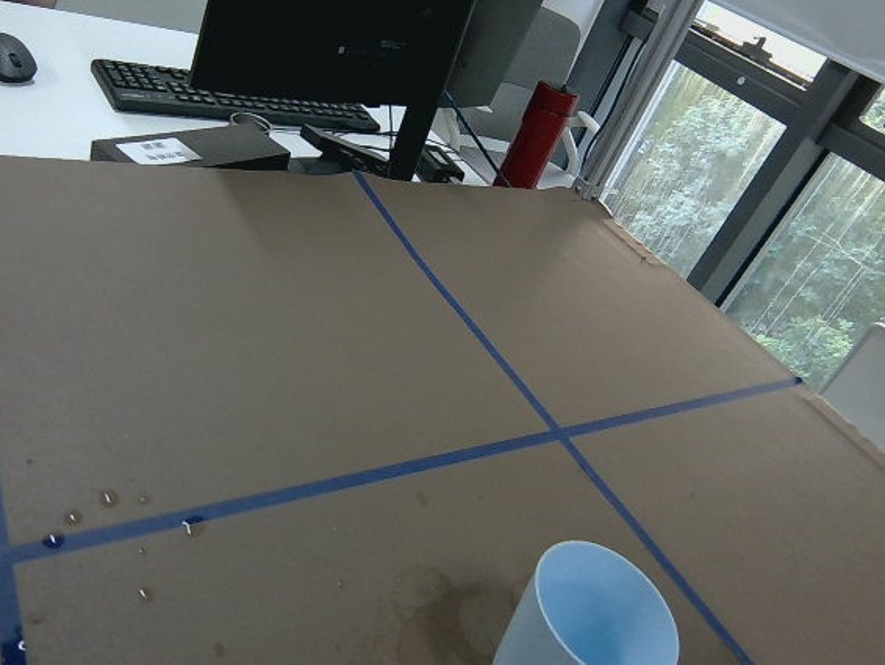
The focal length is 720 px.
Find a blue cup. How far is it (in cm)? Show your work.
Location: (591, 609)
Edge pixels: (519, 603), (665, 603)
Apparent size = 665 - 519 = 146 px
Physical size ≈ 7.6 cm
Distance from the camera = focal length · physical size / apparent size = 720 · 7.6 / 146 = 37.5 cm
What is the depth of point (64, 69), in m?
1.036
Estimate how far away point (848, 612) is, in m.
0.538
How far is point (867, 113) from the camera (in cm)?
203.6
